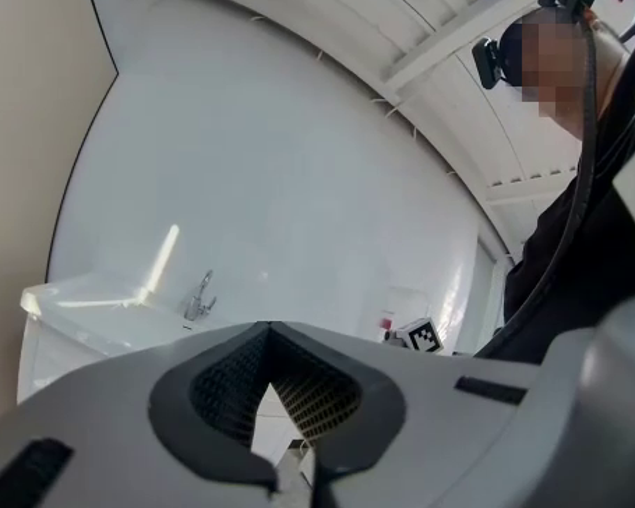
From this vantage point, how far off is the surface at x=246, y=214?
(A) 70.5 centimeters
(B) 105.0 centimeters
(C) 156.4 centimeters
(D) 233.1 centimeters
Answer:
B
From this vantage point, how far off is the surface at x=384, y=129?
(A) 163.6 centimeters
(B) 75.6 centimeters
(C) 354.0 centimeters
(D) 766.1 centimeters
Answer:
A
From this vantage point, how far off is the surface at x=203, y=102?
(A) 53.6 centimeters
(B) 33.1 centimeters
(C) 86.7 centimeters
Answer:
C
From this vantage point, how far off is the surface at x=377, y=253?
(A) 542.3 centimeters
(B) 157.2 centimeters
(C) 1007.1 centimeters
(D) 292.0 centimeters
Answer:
B
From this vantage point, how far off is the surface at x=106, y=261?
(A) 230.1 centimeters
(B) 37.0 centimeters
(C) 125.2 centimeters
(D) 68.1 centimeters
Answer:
D
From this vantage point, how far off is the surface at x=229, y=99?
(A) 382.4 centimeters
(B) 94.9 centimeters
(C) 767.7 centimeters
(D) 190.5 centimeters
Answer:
B
